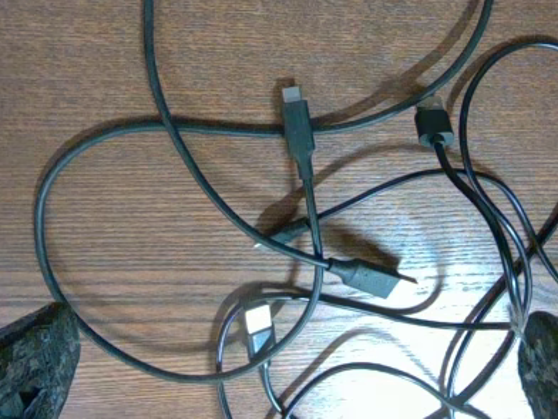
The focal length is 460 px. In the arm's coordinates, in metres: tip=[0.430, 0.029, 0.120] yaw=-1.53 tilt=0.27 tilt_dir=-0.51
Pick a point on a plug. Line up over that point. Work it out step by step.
Plug: pixel (432, 117)
Where the gripper would land: (265, 182)
Gap right in the picture: about 0.073 m
Gap up in the picture: about 0.031 m
Picture right, in the arm's axes = (cos(yaw), sin(yaw)) = (cos(-1.53), sin(-1.53)) = (0.041, -0.999)
Picture up, in the arm's axes = (-sin(yaw), cos(yaw)) = (0.999, 0.041)
Move = gap right * picture right + gap up * picture up = 0.073 * (0.041, -0.999) + 0.031 * (0.999, 0.041) = (0.034, -0.072) m
Target = tip + move = (0.430, 0.029) + (0.034, -0.072) = (0.464, -0.043) m
Length of the move = sqrt(0.034^2 + (-0.072)^2) = 0.080 m
Lined up before moving (within 0.02 m)? 0.080 >= 0.02, so no
